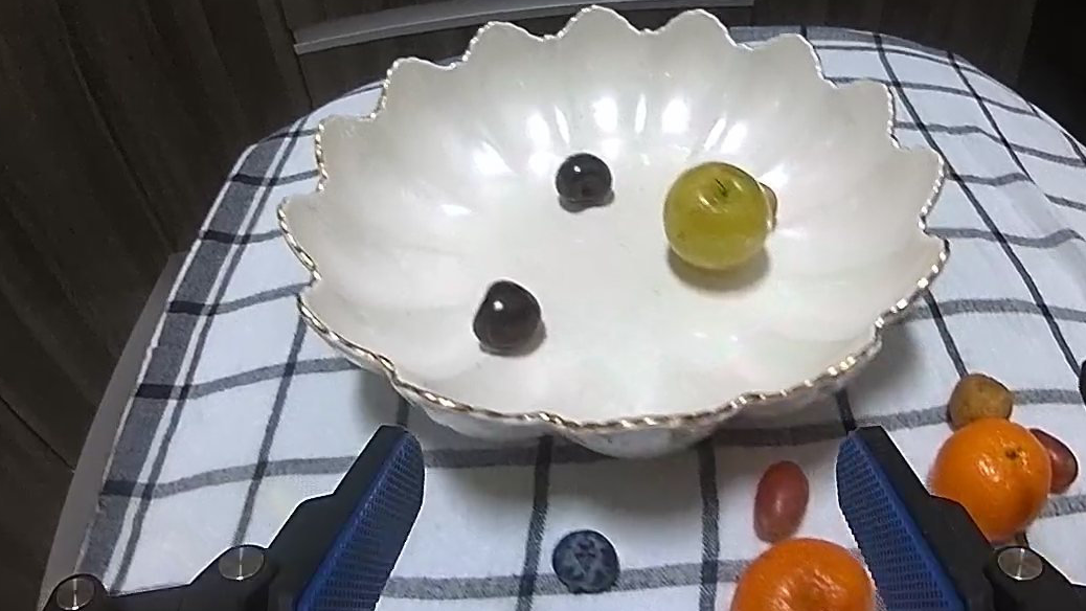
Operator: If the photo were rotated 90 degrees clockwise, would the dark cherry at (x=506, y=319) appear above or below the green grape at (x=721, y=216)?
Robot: above
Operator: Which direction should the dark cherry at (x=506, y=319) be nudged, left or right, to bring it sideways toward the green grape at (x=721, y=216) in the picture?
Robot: right
